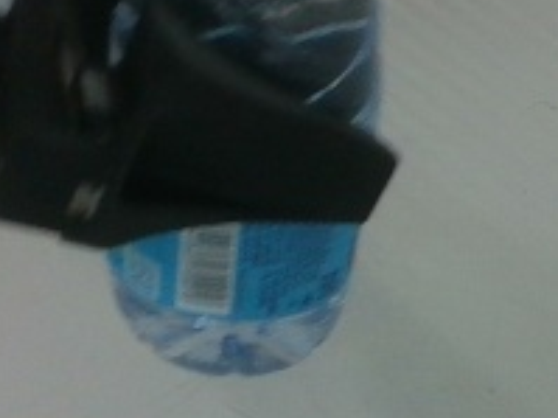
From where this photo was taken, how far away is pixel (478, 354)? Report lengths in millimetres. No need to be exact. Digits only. 520
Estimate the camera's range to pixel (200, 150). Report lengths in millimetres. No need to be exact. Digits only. 279
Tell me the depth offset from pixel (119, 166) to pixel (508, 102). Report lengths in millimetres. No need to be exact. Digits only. 395
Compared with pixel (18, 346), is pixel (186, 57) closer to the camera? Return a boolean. true
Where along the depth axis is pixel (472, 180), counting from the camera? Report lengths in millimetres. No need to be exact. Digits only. 613
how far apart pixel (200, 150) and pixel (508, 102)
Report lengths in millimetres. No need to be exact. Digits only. 412
